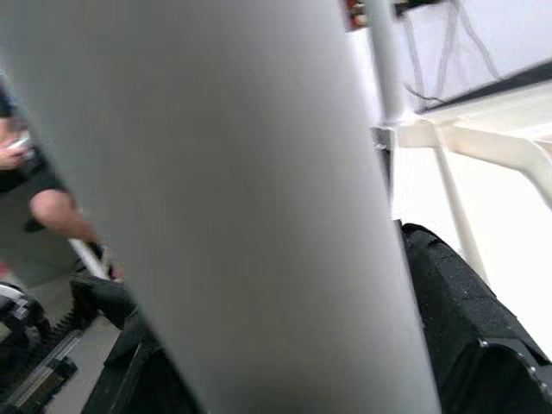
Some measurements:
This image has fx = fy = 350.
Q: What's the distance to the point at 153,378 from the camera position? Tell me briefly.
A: Approximately 6.3 cm.
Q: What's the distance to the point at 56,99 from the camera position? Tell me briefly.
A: Approximately 4.4 cm.
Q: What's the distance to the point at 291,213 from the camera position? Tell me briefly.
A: Approximately 4.7 cm.
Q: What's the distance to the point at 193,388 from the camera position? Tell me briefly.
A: Approximately 6.4 cm.
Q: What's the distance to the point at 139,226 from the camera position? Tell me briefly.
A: Approximately 5.2 cm.
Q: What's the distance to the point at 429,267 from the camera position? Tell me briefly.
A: Approximately 7.1 cm.
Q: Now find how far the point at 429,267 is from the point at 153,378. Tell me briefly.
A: Around 5.7 cm.
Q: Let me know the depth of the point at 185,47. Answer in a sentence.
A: The point at 185,47 sits about 4.0 cm away.
